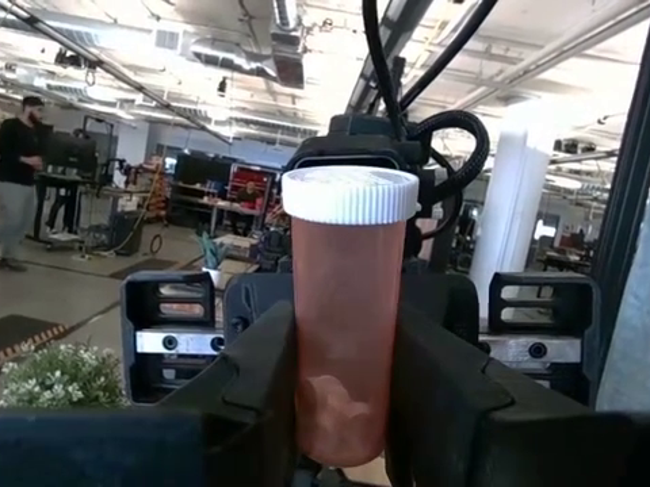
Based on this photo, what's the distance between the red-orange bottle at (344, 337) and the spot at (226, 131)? The red-orange bottle at (344, 337) and the spot at (226, 131) are 6.11 metres apart.
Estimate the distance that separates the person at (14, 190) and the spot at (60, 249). The actual distance between the person at (14, 190) and the spot at (60, 249) is close to 0.96 metres.
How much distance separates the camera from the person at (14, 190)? The person at (14, 190) is at a depth of 5.27 metres.
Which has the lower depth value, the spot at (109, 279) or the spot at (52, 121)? Of the spot at (109, 279) and the spot at (52, 121), the one in front from the camera's view is the spot at (109, 279).
